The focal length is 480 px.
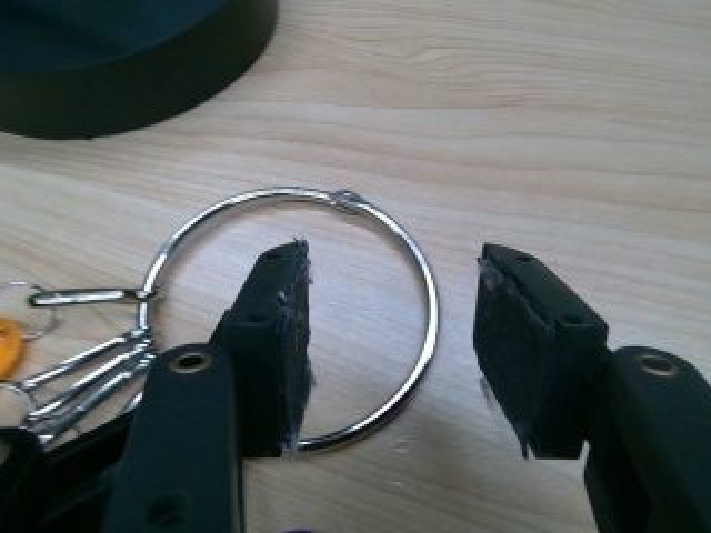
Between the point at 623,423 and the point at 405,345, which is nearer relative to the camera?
the point at 623,423

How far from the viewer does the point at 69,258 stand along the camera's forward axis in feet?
0.523

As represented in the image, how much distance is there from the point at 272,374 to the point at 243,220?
0.328 feet

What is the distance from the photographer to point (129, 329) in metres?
0.146

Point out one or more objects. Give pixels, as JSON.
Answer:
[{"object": "large metal key ring", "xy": [263, 198]}]

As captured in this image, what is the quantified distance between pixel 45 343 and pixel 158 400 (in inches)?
4.21

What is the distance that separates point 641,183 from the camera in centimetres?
17.0

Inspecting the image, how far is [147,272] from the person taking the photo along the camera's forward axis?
15.2 centimetres

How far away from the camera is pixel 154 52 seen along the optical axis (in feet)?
0.543

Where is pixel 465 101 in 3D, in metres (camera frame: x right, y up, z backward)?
(0.044, 0.066, -0.193)

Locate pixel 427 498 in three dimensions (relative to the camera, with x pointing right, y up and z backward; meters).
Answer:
(0.018, -0.058, -0.120)

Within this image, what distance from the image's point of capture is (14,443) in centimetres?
5.8

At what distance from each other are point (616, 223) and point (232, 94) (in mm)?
153

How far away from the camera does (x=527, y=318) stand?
7.7 cm

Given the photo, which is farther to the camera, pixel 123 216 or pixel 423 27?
pixel 423 27

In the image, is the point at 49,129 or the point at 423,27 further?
the point at 423,27

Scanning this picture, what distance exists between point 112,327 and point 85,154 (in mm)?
77

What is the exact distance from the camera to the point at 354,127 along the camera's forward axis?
0.187 m
